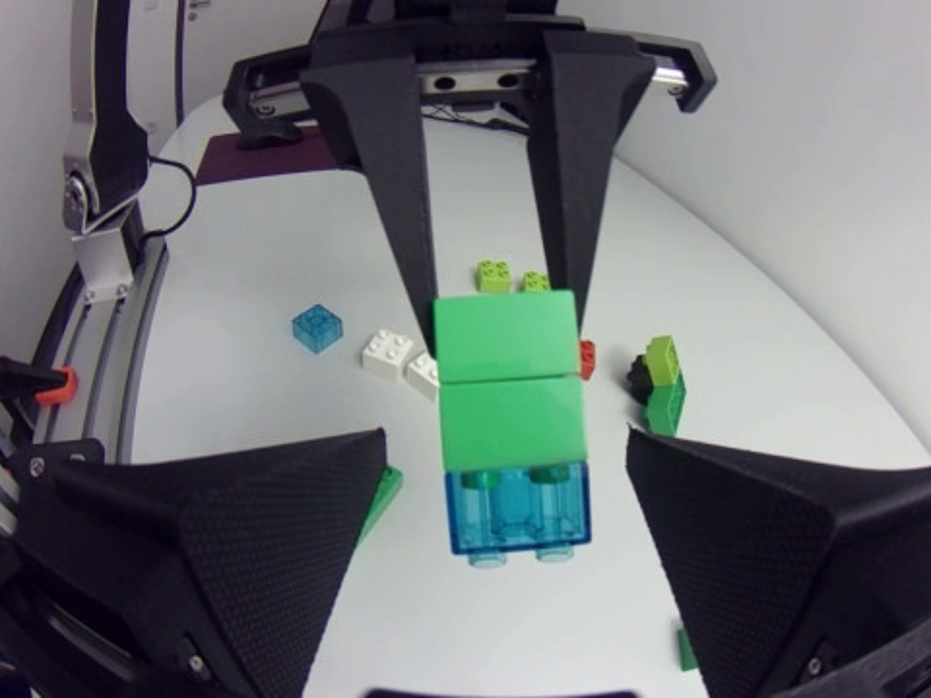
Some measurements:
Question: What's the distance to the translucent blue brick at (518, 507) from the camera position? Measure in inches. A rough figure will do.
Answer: Its depth is about 4 in.

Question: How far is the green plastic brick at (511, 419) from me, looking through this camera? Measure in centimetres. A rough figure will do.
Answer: The depth is 9 cm.

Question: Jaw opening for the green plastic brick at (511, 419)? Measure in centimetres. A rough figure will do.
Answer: Something like 2 cm.

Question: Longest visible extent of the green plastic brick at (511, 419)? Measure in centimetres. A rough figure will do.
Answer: around 3 cm

